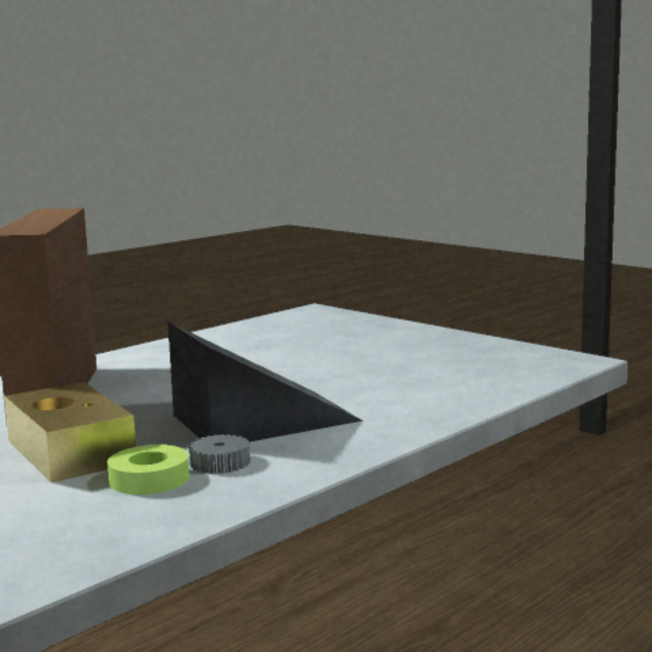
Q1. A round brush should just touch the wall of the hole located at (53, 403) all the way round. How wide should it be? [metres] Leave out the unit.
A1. 0.037

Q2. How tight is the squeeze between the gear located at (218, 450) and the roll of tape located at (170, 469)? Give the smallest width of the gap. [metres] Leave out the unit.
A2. 0.006

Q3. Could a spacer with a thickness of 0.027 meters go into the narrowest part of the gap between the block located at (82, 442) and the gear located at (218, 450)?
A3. yes

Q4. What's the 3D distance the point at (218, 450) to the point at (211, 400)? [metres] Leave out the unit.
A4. 0.061

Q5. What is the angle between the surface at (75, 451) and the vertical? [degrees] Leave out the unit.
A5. 0

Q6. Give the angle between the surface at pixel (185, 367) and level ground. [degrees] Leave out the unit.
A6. 90

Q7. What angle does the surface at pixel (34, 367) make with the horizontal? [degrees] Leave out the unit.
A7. 90

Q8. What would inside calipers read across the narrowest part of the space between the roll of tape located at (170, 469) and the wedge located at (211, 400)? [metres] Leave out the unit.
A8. 0.050

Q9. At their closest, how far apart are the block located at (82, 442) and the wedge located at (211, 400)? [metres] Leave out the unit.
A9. 0.068

